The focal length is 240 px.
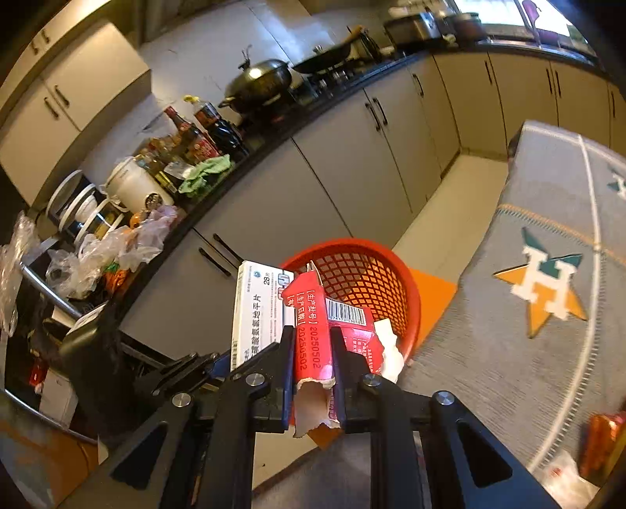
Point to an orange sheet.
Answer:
(434, 290)

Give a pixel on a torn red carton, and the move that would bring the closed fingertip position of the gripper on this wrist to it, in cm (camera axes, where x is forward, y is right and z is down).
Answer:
(313,333), offset (-2.5, 0.1, -0.9)

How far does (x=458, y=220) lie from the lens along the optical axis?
1.036 metres

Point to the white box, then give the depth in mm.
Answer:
[256,309], 193 mm

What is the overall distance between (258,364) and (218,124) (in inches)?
33.64

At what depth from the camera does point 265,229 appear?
0.713m

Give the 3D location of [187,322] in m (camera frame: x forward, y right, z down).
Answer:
(0.668, -0.378, 0.160)

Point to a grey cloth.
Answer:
(528, 333)

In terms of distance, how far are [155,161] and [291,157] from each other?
0.488m

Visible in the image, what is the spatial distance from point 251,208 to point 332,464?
0.643 meters

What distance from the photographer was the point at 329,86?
2.420 feet

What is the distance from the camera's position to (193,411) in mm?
61

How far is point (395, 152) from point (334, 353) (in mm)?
1054

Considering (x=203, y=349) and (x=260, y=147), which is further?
(x=203, y=349)

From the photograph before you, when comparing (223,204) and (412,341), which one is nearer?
(412,341)

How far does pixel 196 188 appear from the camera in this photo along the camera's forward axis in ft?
2.049

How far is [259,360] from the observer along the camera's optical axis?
3.64 inches

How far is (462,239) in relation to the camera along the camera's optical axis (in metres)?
0.973

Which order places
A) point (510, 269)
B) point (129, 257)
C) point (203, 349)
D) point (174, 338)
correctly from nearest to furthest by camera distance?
point (510, 269), point (129, 257), point (174, 338), point (203, 349)

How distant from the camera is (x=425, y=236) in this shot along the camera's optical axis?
109.1 centimetres

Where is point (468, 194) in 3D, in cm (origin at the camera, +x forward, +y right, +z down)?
(108.2, 89.9, -42.8)
